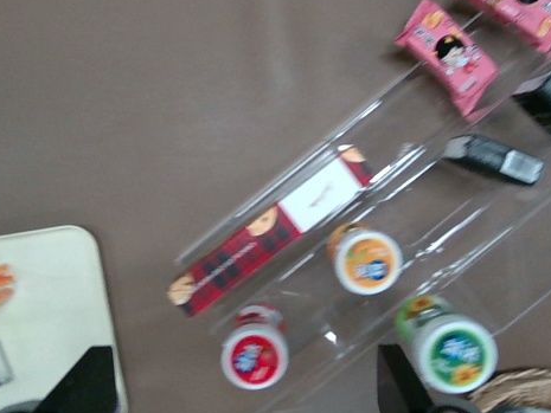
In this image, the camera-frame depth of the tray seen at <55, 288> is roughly 57.4 cm.
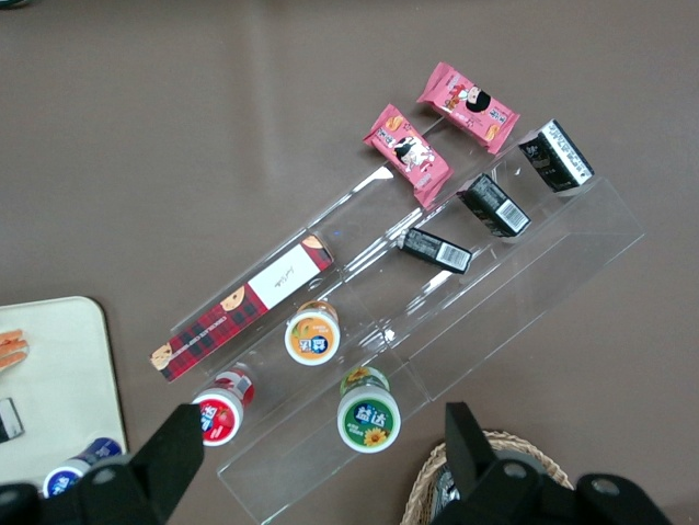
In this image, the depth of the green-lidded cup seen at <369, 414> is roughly 36.3 cm.
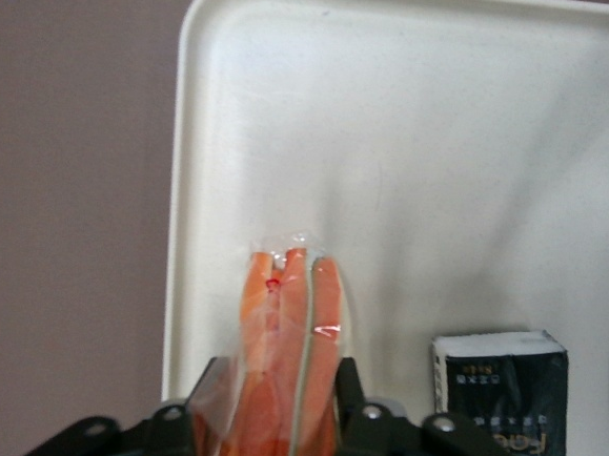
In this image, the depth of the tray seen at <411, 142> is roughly 18.3 cm.
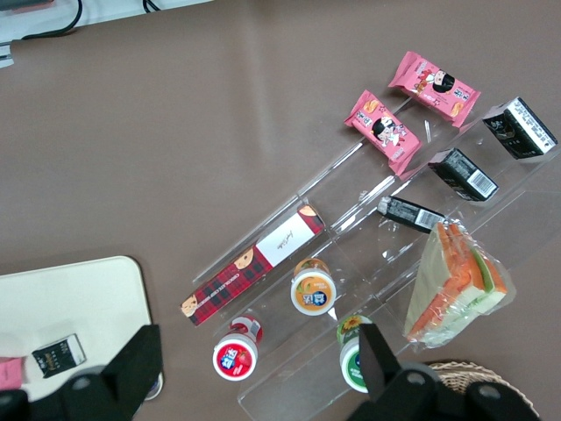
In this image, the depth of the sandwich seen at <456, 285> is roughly 32.3 cm.
